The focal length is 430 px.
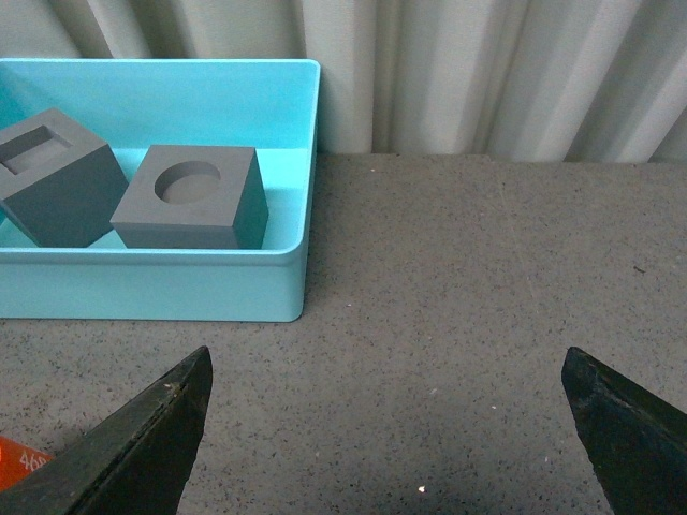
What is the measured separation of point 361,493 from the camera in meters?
0.267

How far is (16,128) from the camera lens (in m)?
0.370

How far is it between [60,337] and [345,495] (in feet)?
0.826

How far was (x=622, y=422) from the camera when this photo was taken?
0.265ft

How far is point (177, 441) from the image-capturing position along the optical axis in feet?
0.269

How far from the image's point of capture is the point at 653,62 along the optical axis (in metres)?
0.415

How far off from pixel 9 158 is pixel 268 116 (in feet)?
0.768

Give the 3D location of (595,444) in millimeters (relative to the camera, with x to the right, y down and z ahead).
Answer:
(52, 38, 88)

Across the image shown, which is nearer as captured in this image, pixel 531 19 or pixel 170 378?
pixel 170 378

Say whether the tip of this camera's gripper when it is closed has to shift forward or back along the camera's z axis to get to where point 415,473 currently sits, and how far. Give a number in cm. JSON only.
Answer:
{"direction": "forward", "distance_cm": 17.3}

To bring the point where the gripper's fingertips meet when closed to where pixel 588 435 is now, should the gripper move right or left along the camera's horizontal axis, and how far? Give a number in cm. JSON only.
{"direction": "right", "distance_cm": 4.4}

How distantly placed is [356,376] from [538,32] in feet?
1.212

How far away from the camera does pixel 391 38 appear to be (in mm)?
417

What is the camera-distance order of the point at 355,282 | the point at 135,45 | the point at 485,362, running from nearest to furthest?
the point at 485,362, the point at 355,282, the point at 135,45

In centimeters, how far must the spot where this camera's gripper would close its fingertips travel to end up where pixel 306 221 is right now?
20.0

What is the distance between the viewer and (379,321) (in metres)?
0.343

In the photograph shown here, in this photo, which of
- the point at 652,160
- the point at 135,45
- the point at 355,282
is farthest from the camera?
the point at 652,160

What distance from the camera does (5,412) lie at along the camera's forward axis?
0.985ft

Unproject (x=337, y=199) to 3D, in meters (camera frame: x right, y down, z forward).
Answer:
(-0.007, -0.065, 0.434)

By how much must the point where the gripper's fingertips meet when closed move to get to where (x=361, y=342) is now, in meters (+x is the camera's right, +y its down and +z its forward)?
(0.005, 0.039, 0.231)

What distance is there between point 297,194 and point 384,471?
269 millimetres

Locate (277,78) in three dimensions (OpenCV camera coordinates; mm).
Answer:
(-65, -180, 416)

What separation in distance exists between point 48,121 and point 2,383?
0.225 meters

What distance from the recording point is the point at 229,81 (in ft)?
1.373

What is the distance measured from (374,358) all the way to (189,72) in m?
0.322

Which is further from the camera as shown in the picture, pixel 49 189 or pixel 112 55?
pixel 112 55

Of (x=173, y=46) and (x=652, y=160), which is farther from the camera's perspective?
(x=652, y=160)
